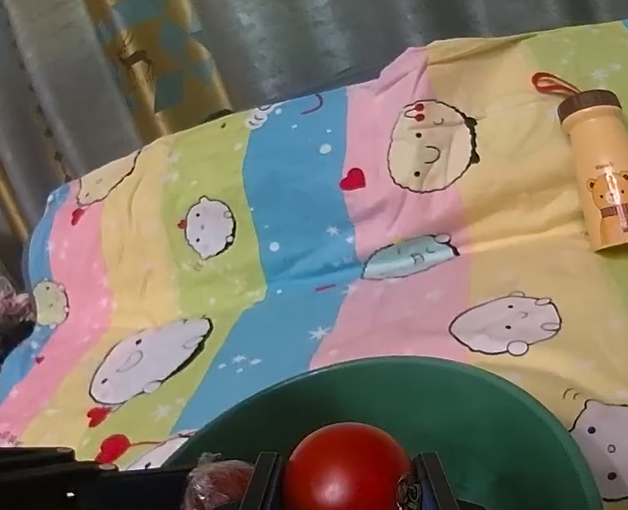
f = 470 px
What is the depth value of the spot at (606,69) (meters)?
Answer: That's 0.382 meters.
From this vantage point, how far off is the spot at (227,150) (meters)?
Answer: It's roughly 0.555 meters from the lens.
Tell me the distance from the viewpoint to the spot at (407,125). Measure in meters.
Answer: Roughly 0.448 meters.
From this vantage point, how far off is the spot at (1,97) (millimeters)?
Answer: That's 935 millimeters.
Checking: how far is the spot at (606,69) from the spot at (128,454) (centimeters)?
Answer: ~58.3 centimeters
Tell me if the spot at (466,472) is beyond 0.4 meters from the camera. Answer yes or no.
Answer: no
